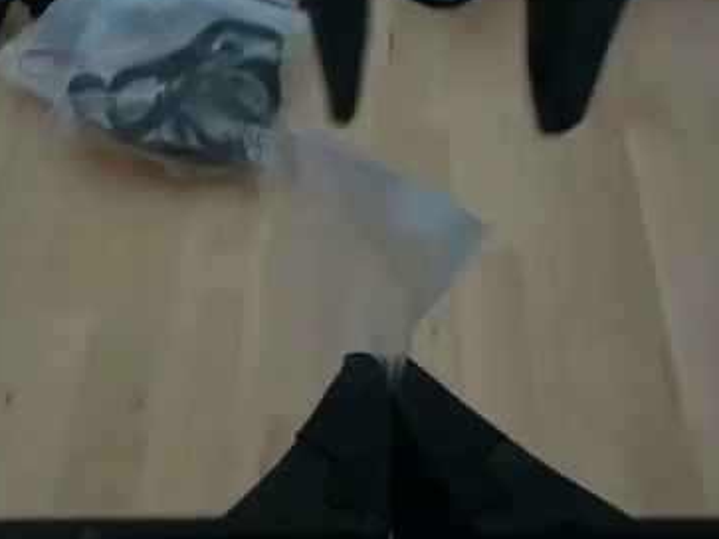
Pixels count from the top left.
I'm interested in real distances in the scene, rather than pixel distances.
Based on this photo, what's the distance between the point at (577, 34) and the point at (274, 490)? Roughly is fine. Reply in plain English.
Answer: 8 cm
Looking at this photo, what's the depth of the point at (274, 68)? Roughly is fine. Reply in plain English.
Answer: Roughly 45 cm from the viewpoint.
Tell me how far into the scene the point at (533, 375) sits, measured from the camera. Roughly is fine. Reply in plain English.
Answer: It's roughly 38 cm from the lens.
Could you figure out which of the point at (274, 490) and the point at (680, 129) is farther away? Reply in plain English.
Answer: It would be the point at (680, 129).
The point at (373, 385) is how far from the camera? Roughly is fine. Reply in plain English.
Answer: Depth: 9 cm.
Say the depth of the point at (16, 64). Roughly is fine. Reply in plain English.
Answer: That's 43 cm.
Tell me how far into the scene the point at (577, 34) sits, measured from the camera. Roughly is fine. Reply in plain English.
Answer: Its depth is about 10 cm.
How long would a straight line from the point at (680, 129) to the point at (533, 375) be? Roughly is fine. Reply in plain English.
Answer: Roughly 24 cm in a straight line.
